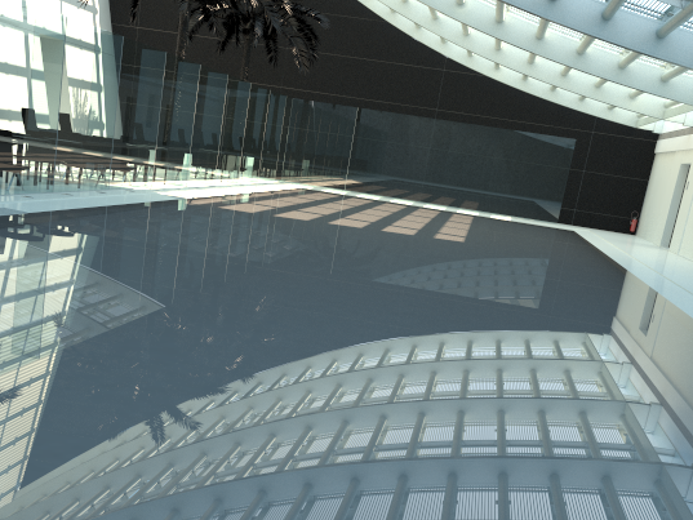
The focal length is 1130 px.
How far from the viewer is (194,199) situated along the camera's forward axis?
23409 mm

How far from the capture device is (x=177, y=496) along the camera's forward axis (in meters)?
4.35

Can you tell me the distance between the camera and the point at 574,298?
15037 mm

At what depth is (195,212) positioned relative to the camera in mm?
19924

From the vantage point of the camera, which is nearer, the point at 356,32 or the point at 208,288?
the point at 208,288

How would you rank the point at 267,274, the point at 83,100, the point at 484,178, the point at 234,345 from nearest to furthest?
the point at 234,345
the point at 267,274
the point at 83,100
the point at 484,178

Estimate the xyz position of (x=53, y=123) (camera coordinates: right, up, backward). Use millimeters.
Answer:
(-4615, 2120, -18357)

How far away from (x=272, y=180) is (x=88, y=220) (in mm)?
22675

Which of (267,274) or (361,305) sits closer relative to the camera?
(361,305)

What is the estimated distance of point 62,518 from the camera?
388 cm

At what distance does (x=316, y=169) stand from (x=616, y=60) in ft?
46.8

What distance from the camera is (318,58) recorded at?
40429 millimetres

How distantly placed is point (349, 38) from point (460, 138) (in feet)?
17.0

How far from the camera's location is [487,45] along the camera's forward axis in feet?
109

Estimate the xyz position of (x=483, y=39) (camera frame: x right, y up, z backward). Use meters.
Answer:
(3.64, 5.77, -33.25)

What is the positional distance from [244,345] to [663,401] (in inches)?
121

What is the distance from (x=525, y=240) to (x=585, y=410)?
64.5 feet

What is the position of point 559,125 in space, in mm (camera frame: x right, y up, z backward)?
(6904, 4182, -39656)

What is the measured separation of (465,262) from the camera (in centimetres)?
1810

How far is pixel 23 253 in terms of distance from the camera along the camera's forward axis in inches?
432

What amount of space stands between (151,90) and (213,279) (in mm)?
12838

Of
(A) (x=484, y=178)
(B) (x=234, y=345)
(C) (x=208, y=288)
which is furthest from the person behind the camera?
(A) (x=484, y=178)

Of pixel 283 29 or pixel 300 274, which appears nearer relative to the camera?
pixel 300 274
